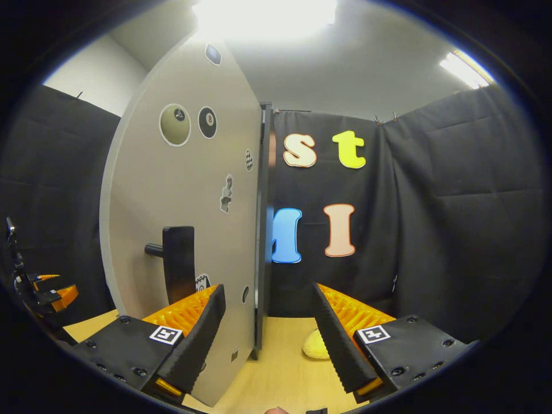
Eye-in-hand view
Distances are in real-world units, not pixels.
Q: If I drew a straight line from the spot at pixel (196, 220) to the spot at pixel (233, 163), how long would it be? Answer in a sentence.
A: The spot at pixel (196, 220) and the spot at pixel (233, 163) sit about 5.5 inches from each other.
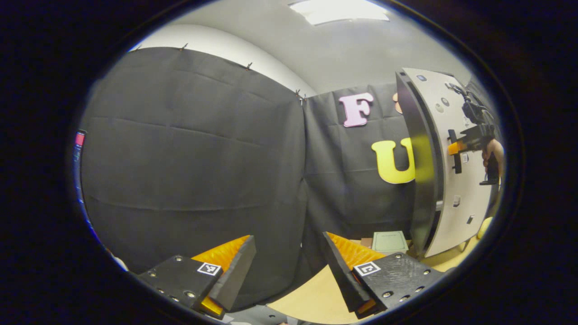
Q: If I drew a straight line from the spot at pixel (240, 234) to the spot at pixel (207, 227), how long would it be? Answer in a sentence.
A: The spot at pixel (240, 234) and the spot at pixel (207, 227) sit about 7.5 inches from each other.
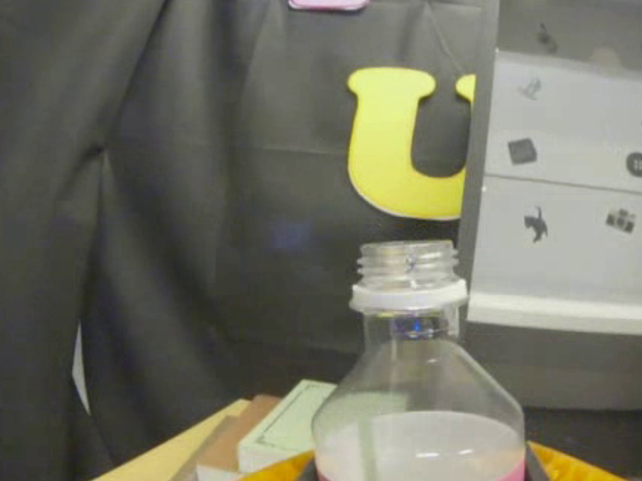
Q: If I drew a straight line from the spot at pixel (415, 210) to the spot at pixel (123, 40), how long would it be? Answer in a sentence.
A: The spot at pixel (415, 210) and the spot at pixel (123, 40) sit about 31.2 inches from each other.
